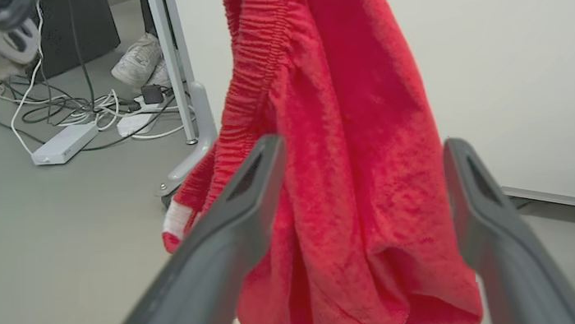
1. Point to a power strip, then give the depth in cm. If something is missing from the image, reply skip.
(62, 143), 129.6 cm
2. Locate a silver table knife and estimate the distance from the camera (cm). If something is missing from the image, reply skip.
skip
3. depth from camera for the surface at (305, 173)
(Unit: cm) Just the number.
16.0
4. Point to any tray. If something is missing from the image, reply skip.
skip
